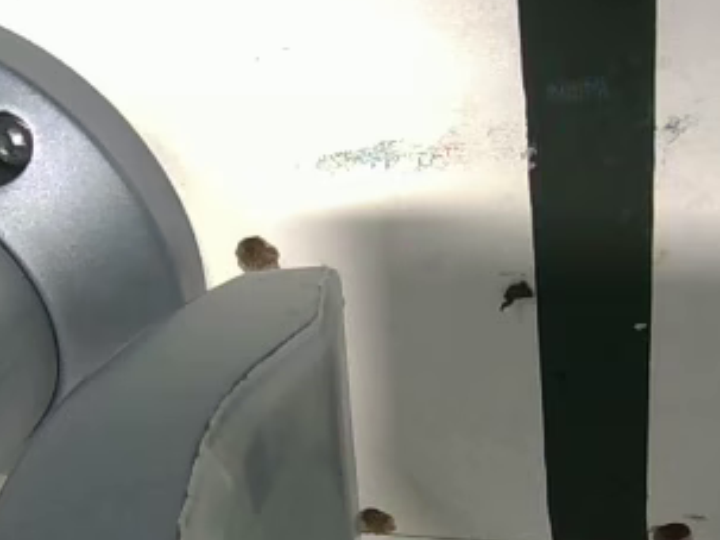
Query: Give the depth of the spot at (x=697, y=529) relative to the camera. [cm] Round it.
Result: Around 19 centimetres.
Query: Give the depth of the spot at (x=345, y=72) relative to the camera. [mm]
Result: 158 millimetres, roughly.
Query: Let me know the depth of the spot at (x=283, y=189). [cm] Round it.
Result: About 17 centimetres from the camera.
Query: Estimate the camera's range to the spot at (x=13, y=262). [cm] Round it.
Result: Estimated at 16 centimetres.
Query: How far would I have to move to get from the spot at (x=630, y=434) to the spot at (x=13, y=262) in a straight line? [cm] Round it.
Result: It's about 12 centimetres.
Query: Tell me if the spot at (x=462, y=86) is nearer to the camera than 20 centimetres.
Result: yes
